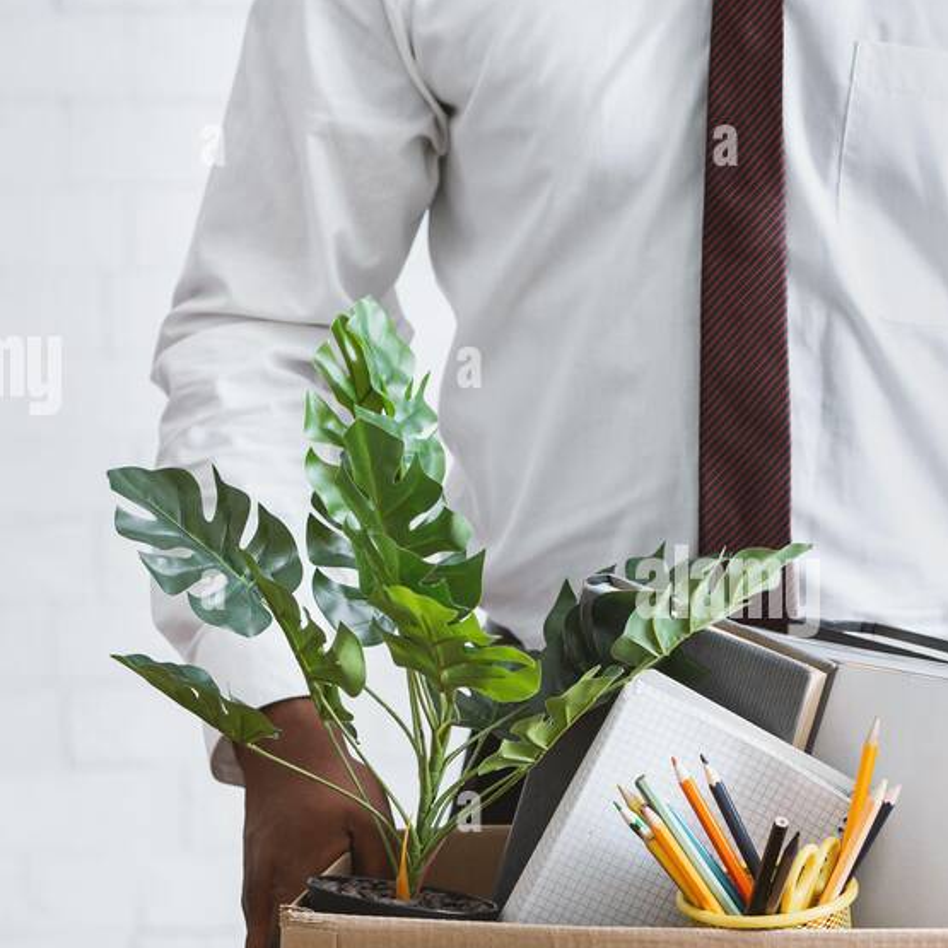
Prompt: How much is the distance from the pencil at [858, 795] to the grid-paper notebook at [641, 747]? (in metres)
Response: 0.11

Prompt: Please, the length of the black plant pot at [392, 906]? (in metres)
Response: 0.10

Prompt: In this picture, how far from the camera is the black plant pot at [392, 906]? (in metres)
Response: 1.68

